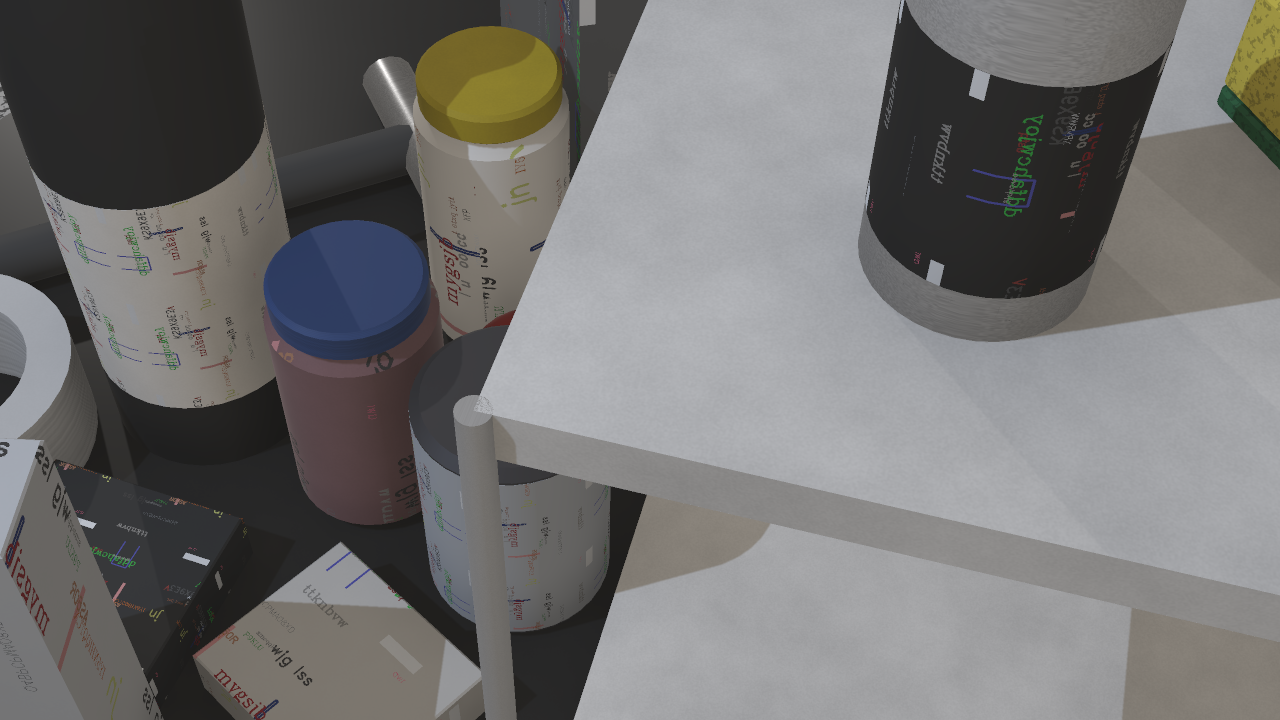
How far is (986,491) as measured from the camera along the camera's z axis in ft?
1.150

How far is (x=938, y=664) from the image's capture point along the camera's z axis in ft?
2.077

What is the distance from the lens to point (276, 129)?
84.3cm

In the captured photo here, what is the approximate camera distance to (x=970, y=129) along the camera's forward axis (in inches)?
13.11

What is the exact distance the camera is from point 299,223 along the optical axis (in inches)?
31.52

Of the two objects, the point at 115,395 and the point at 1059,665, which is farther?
the point at 115,395

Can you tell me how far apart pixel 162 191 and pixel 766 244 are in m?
0.277

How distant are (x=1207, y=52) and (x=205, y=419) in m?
0.425

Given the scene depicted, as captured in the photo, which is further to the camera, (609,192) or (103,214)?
(103,214)

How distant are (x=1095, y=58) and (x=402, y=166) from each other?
535 mm

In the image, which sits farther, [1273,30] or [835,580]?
[835,580]

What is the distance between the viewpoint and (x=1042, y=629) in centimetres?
64.4

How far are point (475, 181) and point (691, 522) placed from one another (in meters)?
0.165

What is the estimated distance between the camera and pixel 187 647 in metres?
0.640

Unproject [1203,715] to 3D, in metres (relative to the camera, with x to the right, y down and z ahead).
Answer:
(0.214, 0.135, 0.622)

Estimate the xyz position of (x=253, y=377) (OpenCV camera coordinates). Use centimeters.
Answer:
(-16.0, 0.7, 67.6)

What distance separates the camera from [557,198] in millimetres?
687
